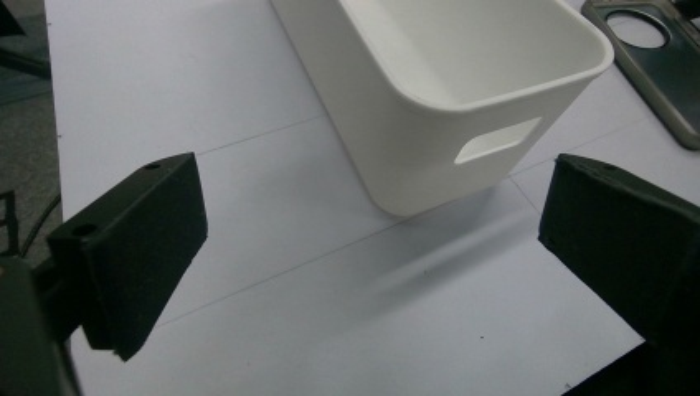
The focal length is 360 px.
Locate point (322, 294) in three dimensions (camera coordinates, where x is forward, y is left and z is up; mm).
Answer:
(182, 14, -49)

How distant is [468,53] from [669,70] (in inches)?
7.57

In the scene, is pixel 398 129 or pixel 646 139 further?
pixel 646 139

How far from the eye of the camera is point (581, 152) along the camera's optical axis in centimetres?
23.8

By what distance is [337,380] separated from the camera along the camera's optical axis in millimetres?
162

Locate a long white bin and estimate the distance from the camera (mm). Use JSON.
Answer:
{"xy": [413, 141], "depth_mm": 138}

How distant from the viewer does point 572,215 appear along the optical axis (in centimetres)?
8.5

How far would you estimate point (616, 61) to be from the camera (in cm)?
29.0

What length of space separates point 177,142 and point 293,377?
15.8 cm

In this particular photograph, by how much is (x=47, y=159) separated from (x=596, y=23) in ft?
4.063

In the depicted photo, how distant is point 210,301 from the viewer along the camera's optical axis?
0.178 m

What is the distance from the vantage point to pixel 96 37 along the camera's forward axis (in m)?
0.275

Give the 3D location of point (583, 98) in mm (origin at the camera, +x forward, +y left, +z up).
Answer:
(265, -174, 75)

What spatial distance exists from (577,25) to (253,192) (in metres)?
0.180

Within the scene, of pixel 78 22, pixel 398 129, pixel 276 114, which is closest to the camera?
pixel 398 129

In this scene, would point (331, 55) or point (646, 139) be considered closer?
point (331, 55)

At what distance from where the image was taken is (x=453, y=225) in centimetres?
20.6

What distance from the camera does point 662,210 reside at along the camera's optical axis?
0.062 metres

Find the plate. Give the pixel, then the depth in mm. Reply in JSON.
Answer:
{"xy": [659, 75], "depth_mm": 283}
